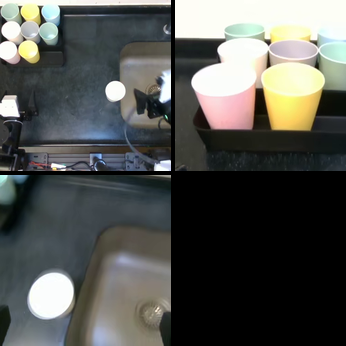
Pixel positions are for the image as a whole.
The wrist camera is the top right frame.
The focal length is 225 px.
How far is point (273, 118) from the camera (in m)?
0.278
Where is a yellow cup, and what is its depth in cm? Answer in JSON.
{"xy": [291, 95], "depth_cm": 23.8}
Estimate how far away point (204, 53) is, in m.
0.483
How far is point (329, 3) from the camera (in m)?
0.429
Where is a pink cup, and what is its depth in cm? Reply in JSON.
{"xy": [226, 97], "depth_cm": 23.9}
